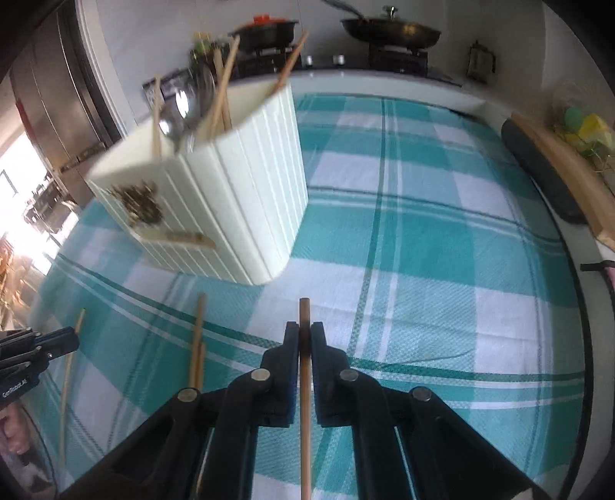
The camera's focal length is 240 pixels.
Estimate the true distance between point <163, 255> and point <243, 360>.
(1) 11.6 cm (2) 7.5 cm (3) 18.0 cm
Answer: (1) 11.6 cm
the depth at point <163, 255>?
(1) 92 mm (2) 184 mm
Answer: (2) 184 mm
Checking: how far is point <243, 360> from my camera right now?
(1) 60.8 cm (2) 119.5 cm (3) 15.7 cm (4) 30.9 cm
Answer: (3) 15.7 cm
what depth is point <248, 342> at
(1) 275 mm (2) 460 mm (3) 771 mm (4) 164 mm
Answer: (4) 164 mm
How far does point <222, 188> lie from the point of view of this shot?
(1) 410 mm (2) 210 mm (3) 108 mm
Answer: (3) 108 mm
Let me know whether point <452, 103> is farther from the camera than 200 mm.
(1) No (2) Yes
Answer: (2) Yes
